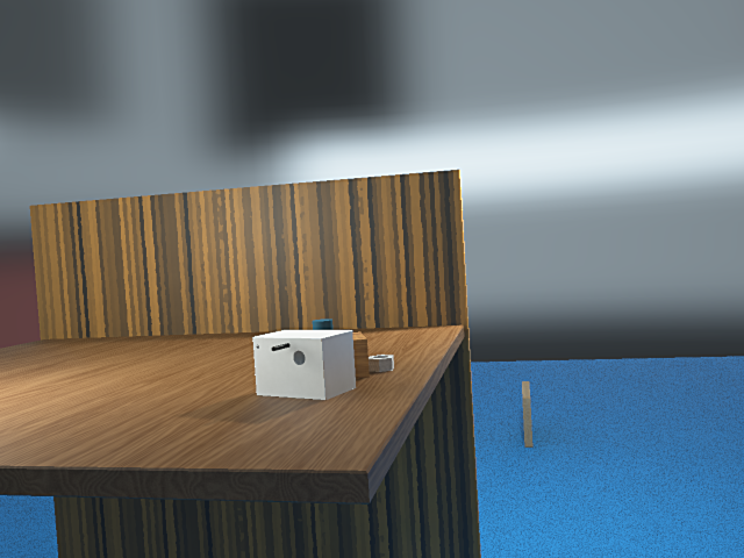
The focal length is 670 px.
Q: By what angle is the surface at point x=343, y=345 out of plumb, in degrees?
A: 0
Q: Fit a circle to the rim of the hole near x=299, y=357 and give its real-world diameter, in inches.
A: 0.8
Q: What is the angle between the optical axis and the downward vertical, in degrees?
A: 88
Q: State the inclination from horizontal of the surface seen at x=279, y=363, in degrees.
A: 90
